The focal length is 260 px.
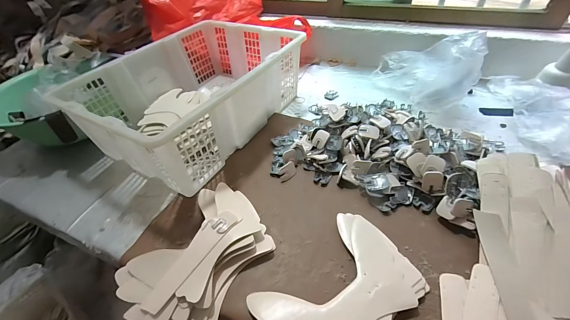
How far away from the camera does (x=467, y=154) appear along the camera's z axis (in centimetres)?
49.5

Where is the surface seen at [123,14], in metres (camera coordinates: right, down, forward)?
(-0.582, -0.525, 0.938)

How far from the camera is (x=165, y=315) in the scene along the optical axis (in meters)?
0.35

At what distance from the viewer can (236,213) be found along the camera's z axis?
42.8 cm

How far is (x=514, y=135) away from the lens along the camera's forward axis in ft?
1.88

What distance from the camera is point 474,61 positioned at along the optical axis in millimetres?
537

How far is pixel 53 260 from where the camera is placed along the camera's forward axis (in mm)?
1102

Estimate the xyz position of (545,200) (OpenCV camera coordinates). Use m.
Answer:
(0.365, 0.056, 0.364)

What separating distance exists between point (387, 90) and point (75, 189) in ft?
2.67

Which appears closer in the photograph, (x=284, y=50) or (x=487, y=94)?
(x=284, y=50)

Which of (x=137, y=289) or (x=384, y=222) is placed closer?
(x=137, y=289)

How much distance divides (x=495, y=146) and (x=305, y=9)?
0.69 m

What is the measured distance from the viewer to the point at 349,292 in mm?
355

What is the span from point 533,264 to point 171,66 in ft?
2.79

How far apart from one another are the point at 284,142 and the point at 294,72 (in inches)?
8.30

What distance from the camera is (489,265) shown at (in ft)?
1.17

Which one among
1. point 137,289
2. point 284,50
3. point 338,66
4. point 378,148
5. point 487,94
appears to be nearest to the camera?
point 137,289

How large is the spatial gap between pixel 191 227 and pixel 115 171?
256 mm

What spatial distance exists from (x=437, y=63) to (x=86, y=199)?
82.2 cm

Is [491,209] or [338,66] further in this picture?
[338,66]

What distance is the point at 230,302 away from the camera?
367mm

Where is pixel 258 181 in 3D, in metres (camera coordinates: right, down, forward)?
(-0.054, 0.043, 0.524)

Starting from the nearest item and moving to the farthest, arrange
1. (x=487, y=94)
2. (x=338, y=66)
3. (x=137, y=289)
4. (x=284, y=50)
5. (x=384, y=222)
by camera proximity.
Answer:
(x=137, y=289) < (x=384, y=222) < (x=284, y=50) < (x=487, y=94) < (x=338, y=66)
